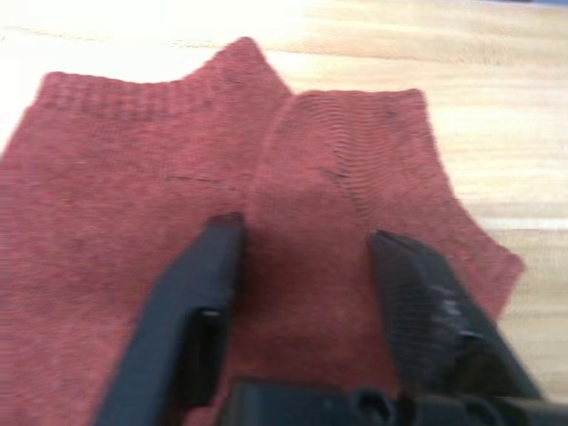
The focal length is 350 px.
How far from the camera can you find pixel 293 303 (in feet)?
0.32

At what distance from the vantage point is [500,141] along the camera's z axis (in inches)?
5.58

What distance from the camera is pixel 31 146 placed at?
0.322 ft

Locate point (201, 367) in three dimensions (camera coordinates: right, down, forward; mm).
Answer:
(-16, 30, 66)

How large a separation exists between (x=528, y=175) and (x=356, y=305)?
0.10 m

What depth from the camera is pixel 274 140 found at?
0.358ft

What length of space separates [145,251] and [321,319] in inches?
2.01

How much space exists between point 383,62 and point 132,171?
0.355ft

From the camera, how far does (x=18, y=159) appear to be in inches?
3.79

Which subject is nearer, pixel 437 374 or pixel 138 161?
pixel 437 374

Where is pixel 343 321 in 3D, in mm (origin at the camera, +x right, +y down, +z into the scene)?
(16, 31, 96)

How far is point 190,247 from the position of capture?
76 millimetres

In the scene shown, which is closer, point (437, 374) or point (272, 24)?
point (437, 374)

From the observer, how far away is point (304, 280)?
0.324ft

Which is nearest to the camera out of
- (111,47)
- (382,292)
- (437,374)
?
(437,374)

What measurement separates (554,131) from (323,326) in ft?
0.42

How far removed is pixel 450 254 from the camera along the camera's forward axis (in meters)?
0.11

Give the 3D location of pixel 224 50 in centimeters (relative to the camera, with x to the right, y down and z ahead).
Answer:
(-2.3, -6.1, 13.4)

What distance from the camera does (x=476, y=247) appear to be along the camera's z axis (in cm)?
10.9

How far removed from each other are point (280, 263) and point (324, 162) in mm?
33

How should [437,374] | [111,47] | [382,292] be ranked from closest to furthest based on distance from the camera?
[437,374] → [382,292] → [111,47]

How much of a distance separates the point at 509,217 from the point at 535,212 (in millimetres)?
10

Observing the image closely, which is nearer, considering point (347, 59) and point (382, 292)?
point (382, 292)
